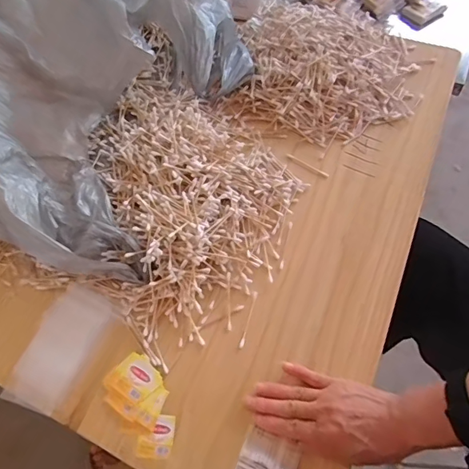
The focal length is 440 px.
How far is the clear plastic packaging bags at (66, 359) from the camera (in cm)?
54.5
